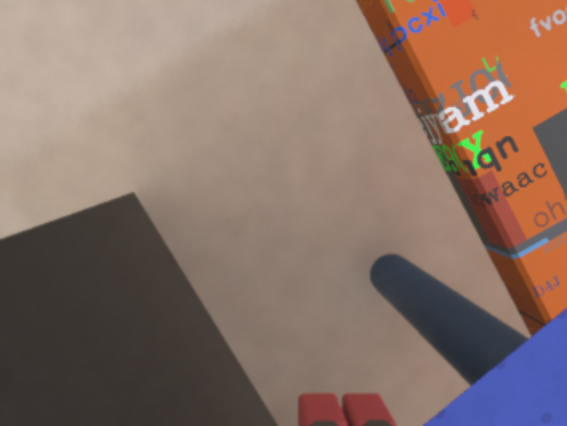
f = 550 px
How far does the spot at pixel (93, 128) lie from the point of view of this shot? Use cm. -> Close to 109.6cm.
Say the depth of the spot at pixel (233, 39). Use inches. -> About 43.3in.
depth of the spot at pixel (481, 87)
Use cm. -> Maybe 21.4cm.
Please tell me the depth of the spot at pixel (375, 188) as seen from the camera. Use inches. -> I'd estimate 45.4in.
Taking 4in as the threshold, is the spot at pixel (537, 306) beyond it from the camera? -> yes
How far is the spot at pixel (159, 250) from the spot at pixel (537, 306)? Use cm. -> The distance is about 88.8cm.
